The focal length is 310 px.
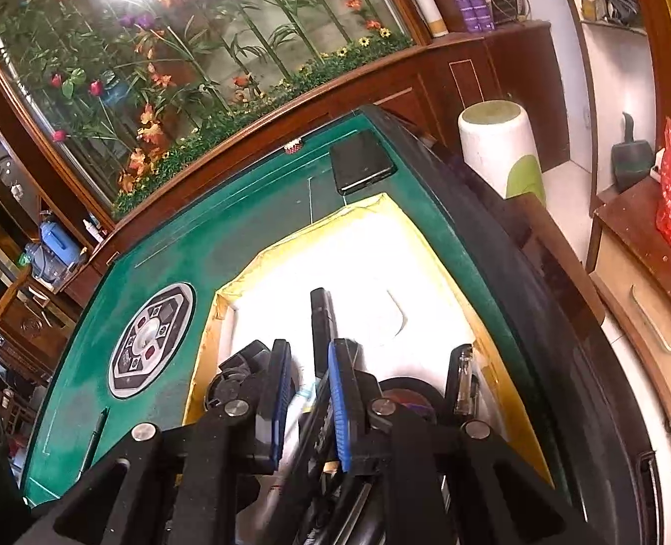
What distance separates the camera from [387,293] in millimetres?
207

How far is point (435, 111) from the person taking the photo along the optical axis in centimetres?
116.2

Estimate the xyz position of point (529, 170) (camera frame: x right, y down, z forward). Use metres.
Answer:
(0.694, -0.354, 0.885)

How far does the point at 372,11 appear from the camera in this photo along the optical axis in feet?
3.055

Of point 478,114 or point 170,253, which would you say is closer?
point 170,253

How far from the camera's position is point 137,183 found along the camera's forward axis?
1264mm

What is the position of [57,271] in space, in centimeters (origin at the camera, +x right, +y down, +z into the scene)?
(-172.4, 0.5, 132.5)

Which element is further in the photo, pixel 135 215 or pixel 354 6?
pixel 135 215

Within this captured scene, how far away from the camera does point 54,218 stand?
4.217 ft

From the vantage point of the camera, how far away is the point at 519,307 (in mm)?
167

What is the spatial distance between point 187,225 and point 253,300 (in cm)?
41.0

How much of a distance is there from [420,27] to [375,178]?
111.9 centimetres

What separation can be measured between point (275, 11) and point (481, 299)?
1354 mm

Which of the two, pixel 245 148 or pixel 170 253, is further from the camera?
pixel 245 148

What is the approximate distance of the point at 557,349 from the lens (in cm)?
13.7

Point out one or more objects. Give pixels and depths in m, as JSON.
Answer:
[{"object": "black marker", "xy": [321, 325], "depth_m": 0.216}, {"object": "white bin", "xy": [501, 151], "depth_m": 0.854}, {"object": "dark pen", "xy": [94, 435], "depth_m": 0.259}]

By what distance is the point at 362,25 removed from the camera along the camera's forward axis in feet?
3.217

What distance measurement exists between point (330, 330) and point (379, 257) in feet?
0.215
